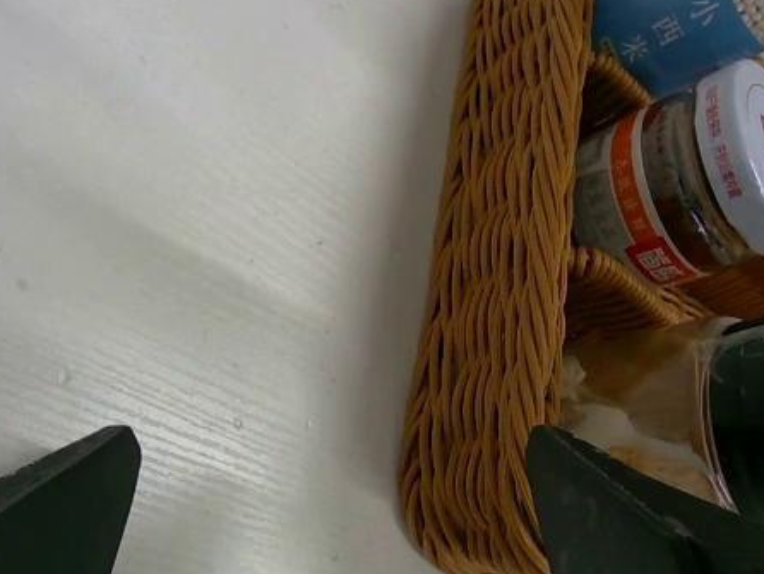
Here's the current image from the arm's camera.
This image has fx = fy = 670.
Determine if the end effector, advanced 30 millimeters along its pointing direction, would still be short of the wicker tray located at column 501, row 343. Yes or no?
yes
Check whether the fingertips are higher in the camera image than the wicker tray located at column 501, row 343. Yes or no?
No.
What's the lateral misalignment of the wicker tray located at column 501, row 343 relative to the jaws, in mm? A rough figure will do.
Close to 50 millimeters to the right.
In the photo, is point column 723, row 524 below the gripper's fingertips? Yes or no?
Yes.
